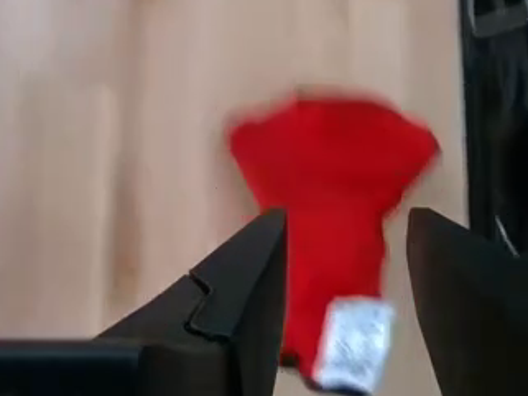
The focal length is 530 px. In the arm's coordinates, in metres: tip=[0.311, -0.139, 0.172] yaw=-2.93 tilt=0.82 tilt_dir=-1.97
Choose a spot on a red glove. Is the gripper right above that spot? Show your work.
Red glove: pixel (331, 156)
Where the gripper would land: (135, 276)
Error right in the picture ≈ 0.071 m
Error up in the picture ≈ 0.054 m
Picture right, in the arm's axes = (cos(yaw), sin(yaw)) = (cos(-2.93), sin(-2.93)) = (-0.978, -0.210)
Picture up, in the arm's axes = (-sin(yaw), cos(yaw)) = (0.210, -0.978)
Move = error right × picture right + error up × picture up = 0.071 × (-0.978, -0.210) + 0.054 × (0.210, -0.978) = (-0.058, -0.068) m
Goal = tip + move = (0.311, -0.139) + (-0.058, -0.068) = (0.253, -0.207) m
Length of the move = √((-0.058)² + (-0.068)²) = 0.089 m
Lined up (within 0.02 m)? 0.089 ≥ 0.02, so no
